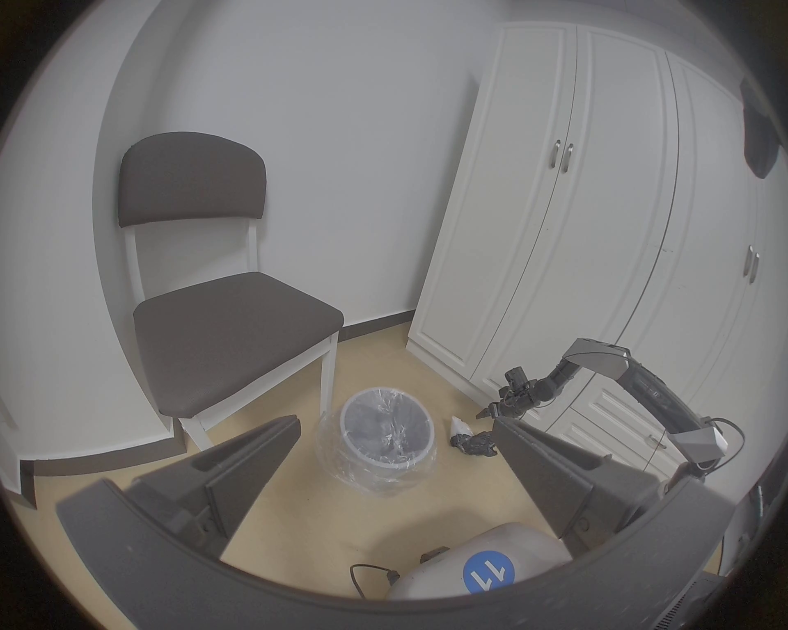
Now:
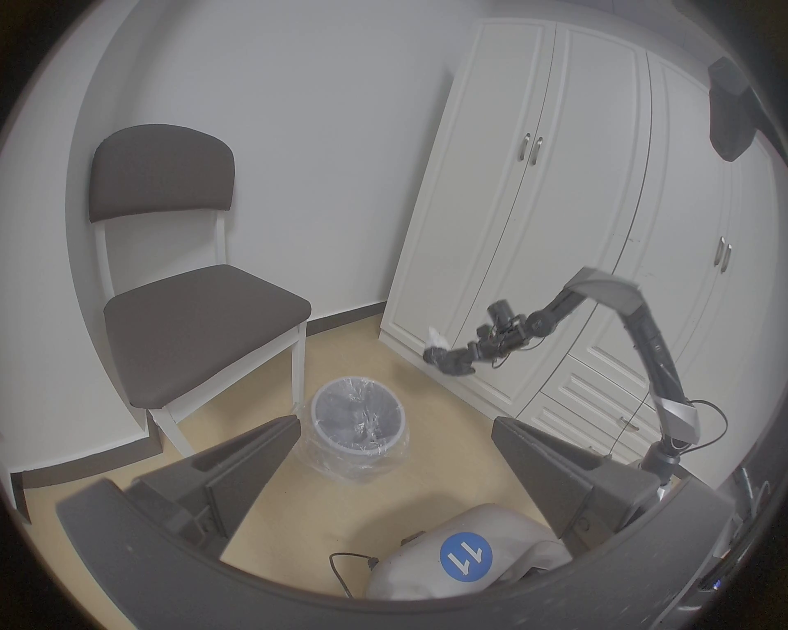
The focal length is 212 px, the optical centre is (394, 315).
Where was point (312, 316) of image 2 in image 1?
[343, 326]
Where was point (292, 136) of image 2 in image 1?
[322, 145]
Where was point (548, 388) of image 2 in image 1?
[578, 404]
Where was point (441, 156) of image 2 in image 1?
[471, 164]
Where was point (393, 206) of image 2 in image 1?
[422, 215]
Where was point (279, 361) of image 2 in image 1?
[309, 370]
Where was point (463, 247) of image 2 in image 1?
[494, 257]
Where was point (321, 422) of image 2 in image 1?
[350, 433]
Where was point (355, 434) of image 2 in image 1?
[382, 446]
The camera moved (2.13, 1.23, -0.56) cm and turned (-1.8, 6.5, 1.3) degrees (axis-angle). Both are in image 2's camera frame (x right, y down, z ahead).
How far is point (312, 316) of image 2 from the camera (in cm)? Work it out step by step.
Match in image 1: (343, 326)
Lens distortion: small
Without the rotation = (343, 326) rotated by (1.8, -6.5, -1.3) degrees = (317, 321)
Shift in x = 317 - 312 = 5 px, too small to triangulate
Depth ≈ 102.1 cm
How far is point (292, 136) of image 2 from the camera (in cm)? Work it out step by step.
Match in image 1: (322, 145)
Lens distortion: too large to triangulate
Depth ≈ 52.5 cm
